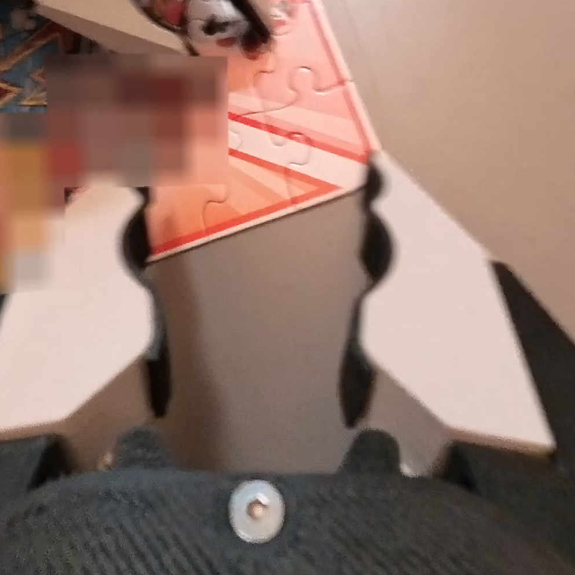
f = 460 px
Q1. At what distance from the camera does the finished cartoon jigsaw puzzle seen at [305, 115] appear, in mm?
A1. 158 millimeters.

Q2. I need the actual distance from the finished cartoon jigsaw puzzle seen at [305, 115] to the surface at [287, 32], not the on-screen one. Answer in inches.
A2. 1.4 inches.

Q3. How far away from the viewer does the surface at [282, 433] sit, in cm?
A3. 15.9 centimeters.

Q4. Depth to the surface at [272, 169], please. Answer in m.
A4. 0.160 meters.

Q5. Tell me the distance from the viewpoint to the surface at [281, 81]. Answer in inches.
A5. 6.3 inches.

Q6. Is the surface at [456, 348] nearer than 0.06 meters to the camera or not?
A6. Nope.

